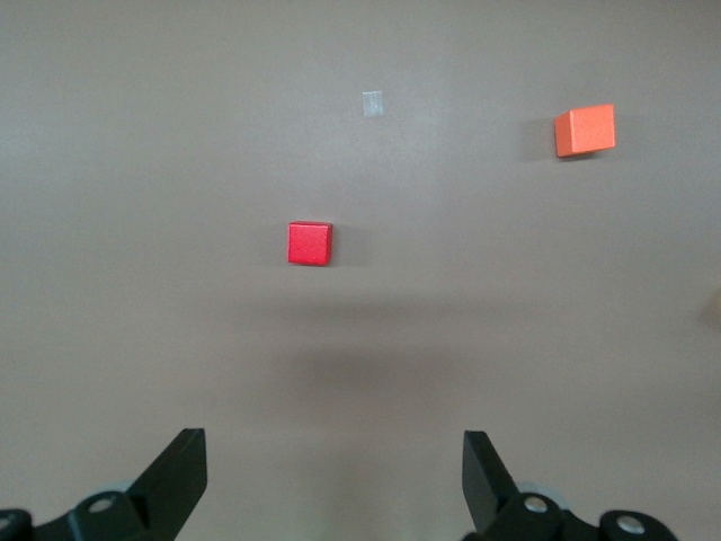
Q: Estimate the true distance between pixel x=300, y=127 and pixel x=214, y=418.
[1] 19.9 centimetres [2] 42.8 centimetres
A: [2] 42.8 centimetres
Q: how far apart pixel x=65, y=418 and pixel x=143, y=273
[1] 26.2 centimetres [2] 15.0 centimetres
A: [1] 26.2 centimetres
Q: What's the camera's distance to pixel x=65, y=418?
[1] 43.9 centimetres [2] 64.5 centimetres
A: [2] 64.5 centimetres
